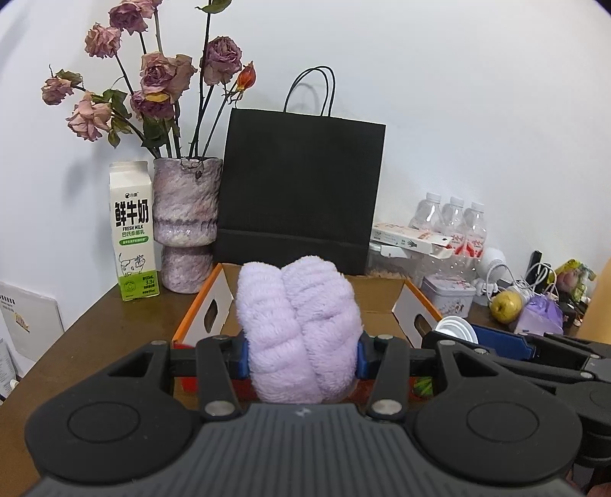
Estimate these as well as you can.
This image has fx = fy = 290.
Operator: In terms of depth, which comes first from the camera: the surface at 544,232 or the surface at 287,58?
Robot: The surface at 287,58
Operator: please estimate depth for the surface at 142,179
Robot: Approximately 0.396 metres
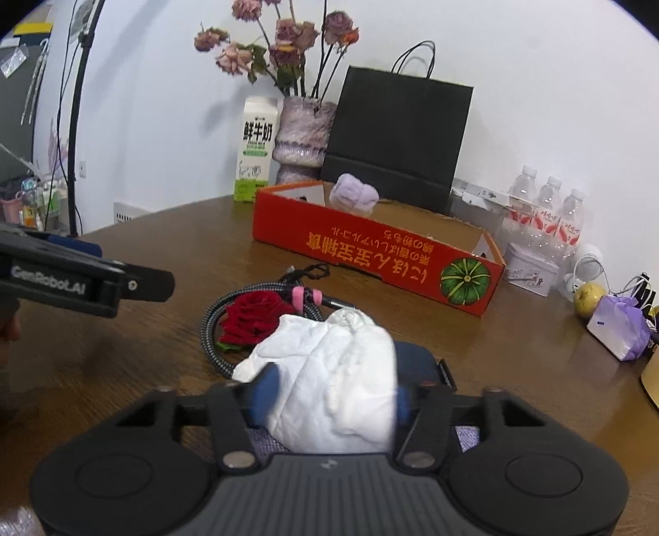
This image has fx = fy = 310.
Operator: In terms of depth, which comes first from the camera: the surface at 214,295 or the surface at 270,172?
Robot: The surface at 214,295
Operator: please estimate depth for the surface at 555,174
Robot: Approximately 0.484 metres
